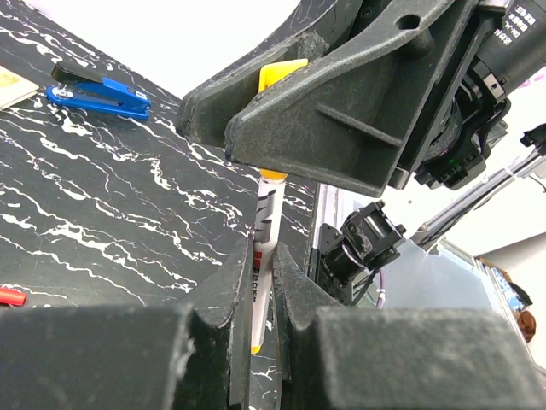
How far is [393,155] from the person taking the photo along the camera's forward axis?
0.138 metres

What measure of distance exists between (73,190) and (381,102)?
1.347ft

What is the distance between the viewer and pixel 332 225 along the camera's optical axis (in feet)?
2.187

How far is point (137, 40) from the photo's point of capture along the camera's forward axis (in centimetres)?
68.2

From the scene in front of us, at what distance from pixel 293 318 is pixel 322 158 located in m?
0.072

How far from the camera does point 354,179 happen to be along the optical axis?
0.139m

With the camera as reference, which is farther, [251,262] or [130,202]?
[130,202]

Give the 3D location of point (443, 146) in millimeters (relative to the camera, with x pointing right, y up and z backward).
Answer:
(121, 42, -229)

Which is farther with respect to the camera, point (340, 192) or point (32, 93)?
point (340, 192)

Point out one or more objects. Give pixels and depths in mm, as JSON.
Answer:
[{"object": "yellow pen", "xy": [265, 226], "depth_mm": 135}]

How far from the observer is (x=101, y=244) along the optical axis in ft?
1.301

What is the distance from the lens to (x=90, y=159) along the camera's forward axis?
1.542 feet

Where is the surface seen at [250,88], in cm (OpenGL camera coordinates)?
(-0.6, 3.9, -11.2)

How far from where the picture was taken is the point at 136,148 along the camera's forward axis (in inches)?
20.93

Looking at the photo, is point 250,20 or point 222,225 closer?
point 222,225

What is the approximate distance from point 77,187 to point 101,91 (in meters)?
0.181

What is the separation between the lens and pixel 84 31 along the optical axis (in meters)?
0.668

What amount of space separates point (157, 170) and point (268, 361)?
0.322m
